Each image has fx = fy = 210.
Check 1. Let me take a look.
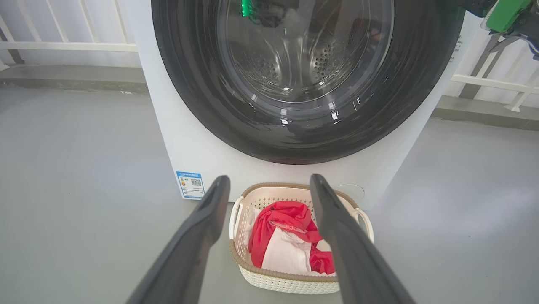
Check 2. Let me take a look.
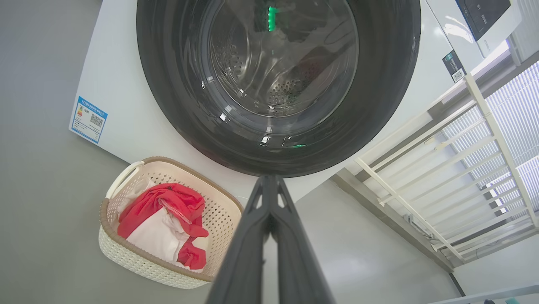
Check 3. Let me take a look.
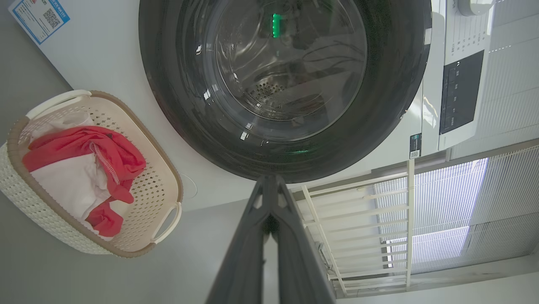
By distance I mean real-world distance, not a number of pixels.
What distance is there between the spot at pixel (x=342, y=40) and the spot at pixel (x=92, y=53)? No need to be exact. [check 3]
48 centimeters.
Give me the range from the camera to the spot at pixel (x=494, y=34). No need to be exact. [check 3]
34 centimeters.
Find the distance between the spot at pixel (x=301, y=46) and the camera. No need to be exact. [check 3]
38 centimeters.
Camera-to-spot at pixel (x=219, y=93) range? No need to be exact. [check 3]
44 centimeters.
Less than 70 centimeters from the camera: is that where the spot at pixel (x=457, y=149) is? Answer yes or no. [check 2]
No.
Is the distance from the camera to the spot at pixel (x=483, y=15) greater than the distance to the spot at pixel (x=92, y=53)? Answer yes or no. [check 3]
No.
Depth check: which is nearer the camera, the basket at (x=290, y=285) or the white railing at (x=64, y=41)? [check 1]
The basket.
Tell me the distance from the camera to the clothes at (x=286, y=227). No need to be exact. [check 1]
39 centimeters.
